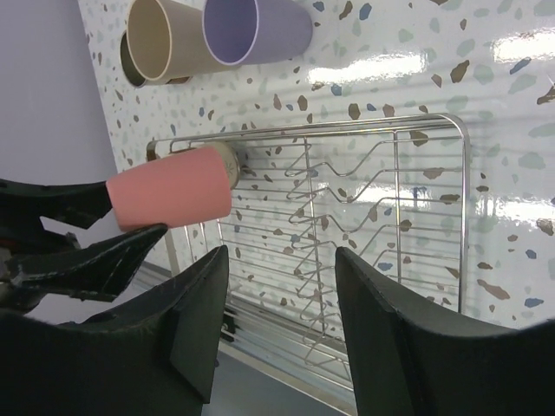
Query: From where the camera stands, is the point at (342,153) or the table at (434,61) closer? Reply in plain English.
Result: The table at (434,61) is closest.
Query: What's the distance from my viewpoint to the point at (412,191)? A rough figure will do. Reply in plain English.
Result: 37 centimeters or so.
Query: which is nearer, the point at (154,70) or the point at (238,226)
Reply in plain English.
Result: The point at (154,70).
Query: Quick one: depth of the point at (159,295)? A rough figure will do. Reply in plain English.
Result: Depth: 9 centimeters.
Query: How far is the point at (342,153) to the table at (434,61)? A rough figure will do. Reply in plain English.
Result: Approximately 14 centimeters.
